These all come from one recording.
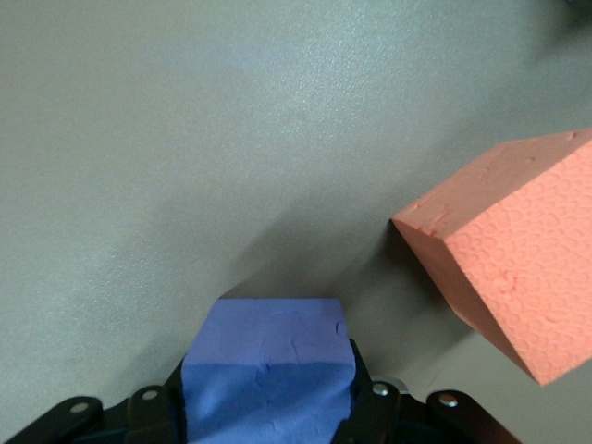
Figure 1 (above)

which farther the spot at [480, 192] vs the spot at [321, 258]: spot at [321, 258]
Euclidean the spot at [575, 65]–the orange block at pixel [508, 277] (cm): 11.3
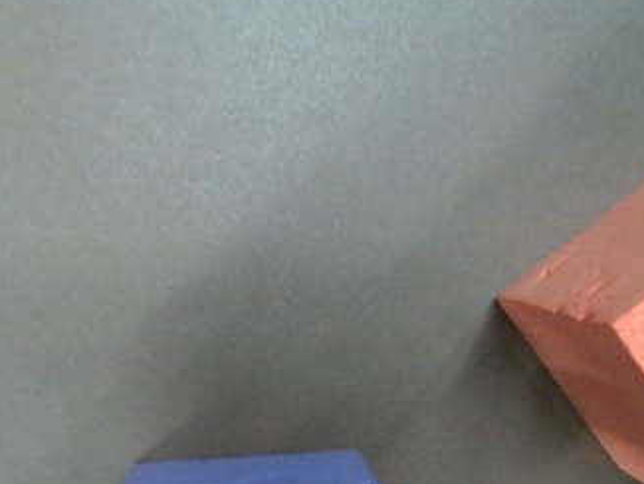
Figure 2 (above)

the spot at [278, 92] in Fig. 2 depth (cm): 19.1
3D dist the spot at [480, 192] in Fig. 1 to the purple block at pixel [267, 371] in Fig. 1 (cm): 9.4
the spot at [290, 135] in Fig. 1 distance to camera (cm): 16.1
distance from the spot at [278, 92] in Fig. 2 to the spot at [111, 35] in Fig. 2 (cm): 4.2
